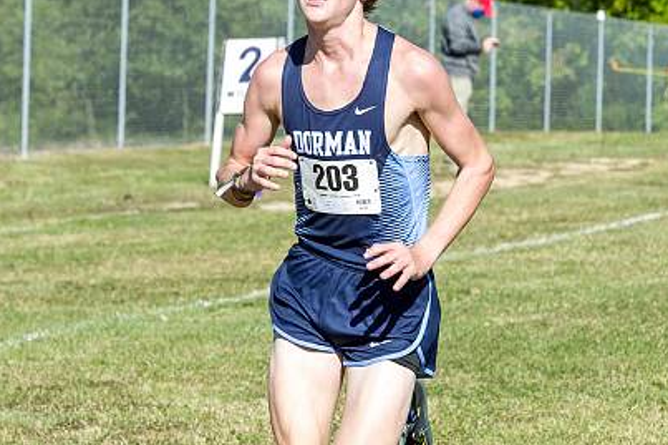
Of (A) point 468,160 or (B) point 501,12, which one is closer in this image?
(A) point 468,160

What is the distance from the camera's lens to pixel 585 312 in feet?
38.1

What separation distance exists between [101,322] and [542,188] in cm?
1113

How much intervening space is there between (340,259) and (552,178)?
59.8 ft

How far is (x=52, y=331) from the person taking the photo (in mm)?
11055

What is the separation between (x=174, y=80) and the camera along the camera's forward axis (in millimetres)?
29714

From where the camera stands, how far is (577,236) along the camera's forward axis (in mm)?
16178

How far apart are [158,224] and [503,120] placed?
22.1 meters

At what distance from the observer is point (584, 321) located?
11.3 m

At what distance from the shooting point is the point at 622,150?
101 ft

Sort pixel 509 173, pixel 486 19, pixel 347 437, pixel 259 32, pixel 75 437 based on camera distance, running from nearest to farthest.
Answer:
pixel 347 437
pixel 75 437
pixel 509 173
pixel 259 32
pixel 486 19

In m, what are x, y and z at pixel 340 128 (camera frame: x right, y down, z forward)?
(0.02, -0.25, 5.60)

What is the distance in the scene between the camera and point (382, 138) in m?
5.59

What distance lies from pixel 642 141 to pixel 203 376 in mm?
27031

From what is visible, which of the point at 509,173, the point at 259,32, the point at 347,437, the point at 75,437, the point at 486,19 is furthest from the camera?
the point at 486,19

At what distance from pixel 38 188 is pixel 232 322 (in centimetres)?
1111

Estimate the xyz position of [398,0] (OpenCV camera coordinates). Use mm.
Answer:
(1096, -3751, 35140)

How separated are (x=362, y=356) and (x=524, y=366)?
4307 millimetres

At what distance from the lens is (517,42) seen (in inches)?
1554

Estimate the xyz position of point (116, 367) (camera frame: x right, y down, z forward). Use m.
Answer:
(-1.02, 0.68, 9.76)

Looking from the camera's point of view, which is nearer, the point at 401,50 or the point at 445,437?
the point at 401,50

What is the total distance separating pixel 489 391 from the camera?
915cm

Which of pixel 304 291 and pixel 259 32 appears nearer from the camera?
pixel 304 291
